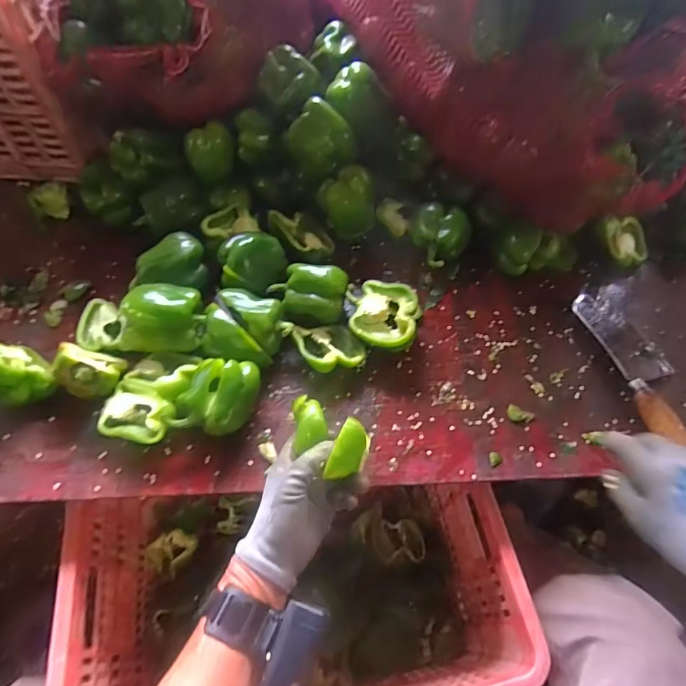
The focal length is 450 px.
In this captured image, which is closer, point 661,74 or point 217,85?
point 661,74

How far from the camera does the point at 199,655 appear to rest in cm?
31.2

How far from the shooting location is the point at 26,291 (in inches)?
24.61

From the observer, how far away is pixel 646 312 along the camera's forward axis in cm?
65.0

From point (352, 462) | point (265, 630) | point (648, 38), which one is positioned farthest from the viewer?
point (648, 38)

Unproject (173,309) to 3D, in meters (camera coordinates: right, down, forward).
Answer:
(-0.190, -0.036, 0.518)

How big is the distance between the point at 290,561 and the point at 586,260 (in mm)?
610

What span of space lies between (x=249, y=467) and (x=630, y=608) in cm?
42.4

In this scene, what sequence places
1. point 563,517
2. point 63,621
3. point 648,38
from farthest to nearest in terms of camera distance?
point 563,517, point 648,38, point 63,621

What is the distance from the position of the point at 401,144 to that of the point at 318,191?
0.468 ft

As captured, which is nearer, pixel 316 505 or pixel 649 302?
pixel 316 505

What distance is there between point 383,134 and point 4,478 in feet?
2.099

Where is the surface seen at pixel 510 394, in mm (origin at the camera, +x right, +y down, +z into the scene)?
(214, 66, 568)

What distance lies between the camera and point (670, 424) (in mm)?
514

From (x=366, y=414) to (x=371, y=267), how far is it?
24.7 cm

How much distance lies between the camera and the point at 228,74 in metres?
0.642

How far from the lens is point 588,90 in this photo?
1.748 feet

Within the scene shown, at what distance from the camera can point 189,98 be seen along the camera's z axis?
637 millimetres

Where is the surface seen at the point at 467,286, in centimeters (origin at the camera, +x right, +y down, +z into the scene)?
(18.3, -8.2, 66.6)

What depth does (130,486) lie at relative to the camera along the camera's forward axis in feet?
1.577

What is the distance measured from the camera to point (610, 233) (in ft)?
2.255

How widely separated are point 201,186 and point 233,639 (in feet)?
1.972

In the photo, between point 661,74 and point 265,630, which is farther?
point 661,74
